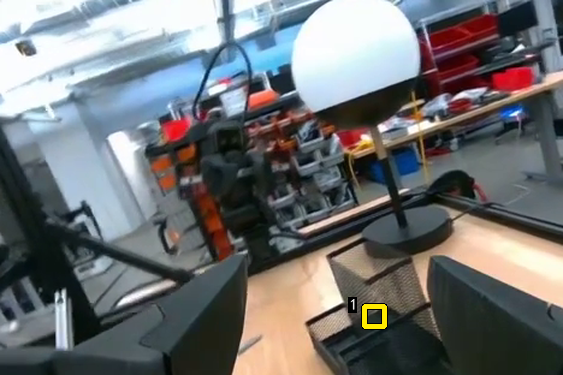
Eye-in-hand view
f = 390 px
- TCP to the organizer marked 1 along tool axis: 0.216 meters
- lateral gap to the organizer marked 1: 0.062 meters to the right
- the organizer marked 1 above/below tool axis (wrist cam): 0.177 meters down
